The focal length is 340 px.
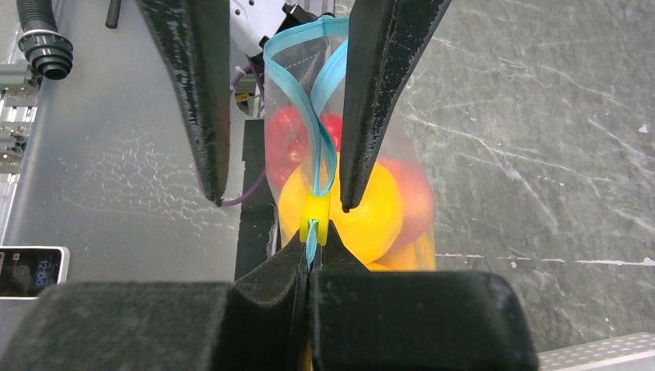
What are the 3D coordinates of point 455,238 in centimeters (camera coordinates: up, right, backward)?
(-7.1, 17.2, -45.1)

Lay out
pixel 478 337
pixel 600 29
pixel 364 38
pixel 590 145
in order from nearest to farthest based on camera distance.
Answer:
pixel 478 337, pixel 364 38, pixel 590 145, pixel 600 29

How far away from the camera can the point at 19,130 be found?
0.578 m

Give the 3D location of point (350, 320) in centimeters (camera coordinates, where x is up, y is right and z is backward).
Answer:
(-1.3, 0.2, -3.1)

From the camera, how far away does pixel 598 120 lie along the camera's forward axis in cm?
45.7

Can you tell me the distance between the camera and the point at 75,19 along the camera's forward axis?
23.96 inches

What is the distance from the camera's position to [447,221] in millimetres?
456

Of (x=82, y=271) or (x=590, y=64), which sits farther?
(x=82, y=271)

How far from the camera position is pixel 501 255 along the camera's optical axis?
1.440 feet

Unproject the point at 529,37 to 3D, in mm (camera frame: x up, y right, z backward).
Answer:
(221, 302, -494)

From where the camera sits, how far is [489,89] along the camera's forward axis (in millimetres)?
486

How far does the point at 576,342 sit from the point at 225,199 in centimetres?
49.7

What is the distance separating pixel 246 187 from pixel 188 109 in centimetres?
41.6

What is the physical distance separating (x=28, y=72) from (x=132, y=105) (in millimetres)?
194

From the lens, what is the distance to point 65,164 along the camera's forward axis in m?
0.552

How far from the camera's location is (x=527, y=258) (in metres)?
0.434

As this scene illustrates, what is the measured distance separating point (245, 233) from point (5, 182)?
0.430 m

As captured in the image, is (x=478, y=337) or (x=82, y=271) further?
(x=82, y=271)

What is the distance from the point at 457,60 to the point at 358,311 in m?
0.546

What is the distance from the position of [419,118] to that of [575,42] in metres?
0.256

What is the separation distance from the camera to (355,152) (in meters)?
0.101

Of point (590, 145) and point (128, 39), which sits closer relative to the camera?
point (590, 145)

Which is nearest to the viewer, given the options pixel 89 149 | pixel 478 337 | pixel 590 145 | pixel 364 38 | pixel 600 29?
pixel 478 337
